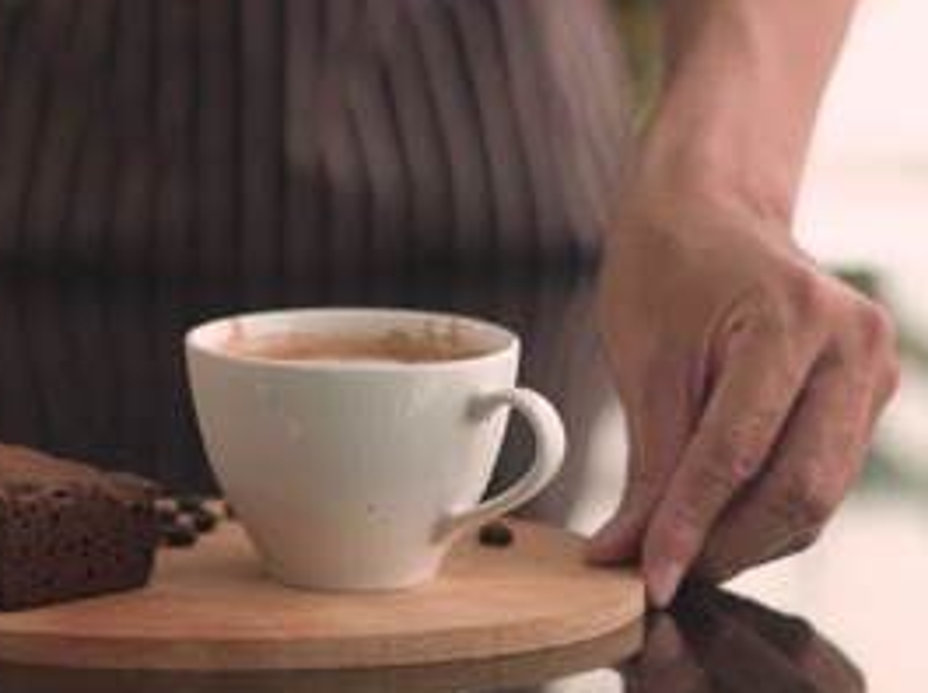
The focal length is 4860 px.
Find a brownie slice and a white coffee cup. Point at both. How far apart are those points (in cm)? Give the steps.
Brownie slice: pixel (19, 526), depth ~ 145.3 cm
White coffee cup: pixel (362, 435), depth ~ 148.2 cm
Difference across the image ~ 10.7 cm
Depth difference = 148.2 - 145.3 = 2.9 cm
Straight-line distance = sqrt(difference across the image**2 + depth difference**2) = sqrt(10.7**2 + 2.9**2) = 11.1 cm
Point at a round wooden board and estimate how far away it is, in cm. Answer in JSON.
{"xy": [253, 614], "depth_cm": 145.1}
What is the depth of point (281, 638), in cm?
142.3
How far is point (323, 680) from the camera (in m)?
1.416
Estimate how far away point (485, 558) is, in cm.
154.2
